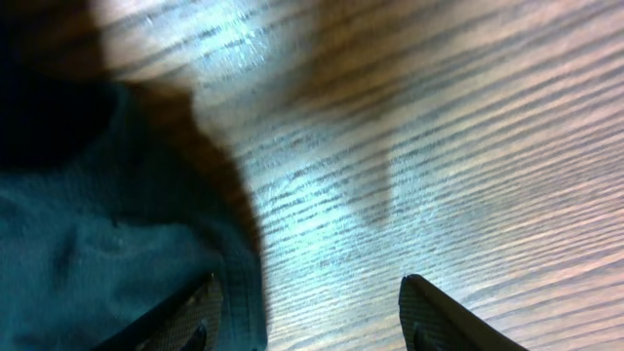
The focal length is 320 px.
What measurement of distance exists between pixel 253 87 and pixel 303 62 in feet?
0.049

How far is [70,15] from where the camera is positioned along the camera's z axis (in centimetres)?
7.6

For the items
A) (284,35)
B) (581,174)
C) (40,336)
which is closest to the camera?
(284,35)

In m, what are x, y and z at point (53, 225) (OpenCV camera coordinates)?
(-0.080, 0.016, 0.097)

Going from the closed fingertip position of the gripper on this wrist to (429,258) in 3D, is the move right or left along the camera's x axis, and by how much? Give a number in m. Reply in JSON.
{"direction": "right", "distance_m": 0.045}

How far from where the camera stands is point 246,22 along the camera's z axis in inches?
3.04

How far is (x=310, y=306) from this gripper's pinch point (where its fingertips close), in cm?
4.1

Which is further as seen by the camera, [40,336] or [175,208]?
[40,336]

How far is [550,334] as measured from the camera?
0.464ft

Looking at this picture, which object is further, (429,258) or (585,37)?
(429,258)

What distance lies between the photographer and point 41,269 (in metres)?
0.106

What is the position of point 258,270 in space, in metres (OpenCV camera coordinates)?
(-0.019, 0.036, 0.118)

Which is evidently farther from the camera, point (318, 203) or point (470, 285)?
point (470, 285)

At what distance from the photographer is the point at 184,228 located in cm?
10.1

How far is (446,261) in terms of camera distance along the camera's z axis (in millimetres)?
118

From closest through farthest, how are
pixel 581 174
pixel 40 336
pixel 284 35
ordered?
pixel 284 35 < pixel 581 174 < pixel 40 336

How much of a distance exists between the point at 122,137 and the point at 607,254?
0.559 feet

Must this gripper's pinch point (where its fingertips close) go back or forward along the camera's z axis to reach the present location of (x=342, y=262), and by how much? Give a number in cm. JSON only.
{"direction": "forward", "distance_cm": 2.3}

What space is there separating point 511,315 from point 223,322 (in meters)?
0.121

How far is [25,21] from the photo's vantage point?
7.7 cm

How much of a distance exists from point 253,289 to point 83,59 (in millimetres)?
92

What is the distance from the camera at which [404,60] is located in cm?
8.2

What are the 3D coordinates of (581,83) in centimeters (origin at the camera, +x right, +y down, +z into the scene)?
(7.4, -2.5, 8.5)

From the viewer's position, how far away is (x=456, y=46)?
0.080 meters

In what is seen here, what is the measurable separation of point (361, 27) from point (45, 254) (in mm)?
120

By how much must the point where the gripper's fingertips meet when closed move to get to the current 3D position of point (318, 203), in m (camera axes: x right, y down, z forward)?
(0.003, -0.025, 0.009)

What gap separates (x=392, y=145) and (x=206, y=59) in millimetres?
57
